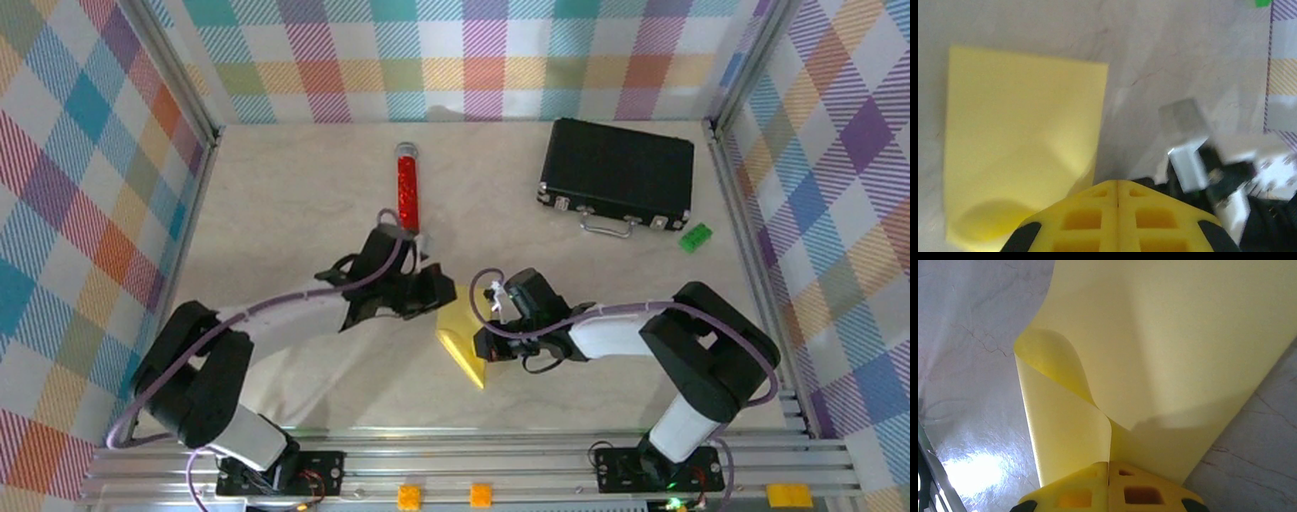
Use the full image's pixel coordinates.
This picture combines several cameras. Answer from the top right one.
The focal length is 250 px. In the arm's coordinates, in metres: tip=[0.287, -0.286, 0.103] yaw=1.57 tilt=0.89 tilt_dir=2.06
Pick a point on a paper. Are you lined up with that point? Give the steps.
Paper: at (1017, 137)
Spot straight below the gripper: (1012, 152)
Gap right in the image ≈ 0.003 m
Gap up in the image ≈ 0.008 m
Image right, in the arm's axes = (cos(yaw), sin(yaw)) = (cos(1.57), sin(1.57)) = (0.001, 1.000)
Image up, in the arm's axes = (-sin(yaw), cos(yaw)) = (-1.000, 0.001)
Move = gap right × image right + gap up × image up = 0.003 × (0.001, 1.000) + 0.008 × (-1.000, 0.001) = (-0.008, 0.003) m
Target = tip + move = (0.287, -0.286) + (-0.008, 0.003) = (0.279, -0.283) m
Length of the move = √((-0.008)² + 0.003²) = 0.009 m
Lined up (within 0.02 m)? 0.009 < 0.02, so yes
